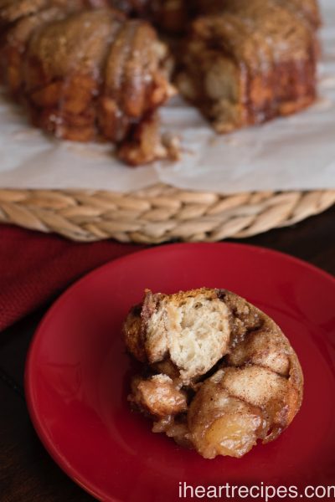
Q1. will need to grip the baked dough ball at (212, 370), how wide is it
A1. 8.0 cm

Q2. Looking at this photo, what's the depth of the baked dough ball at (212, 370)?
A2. 53.1 cm

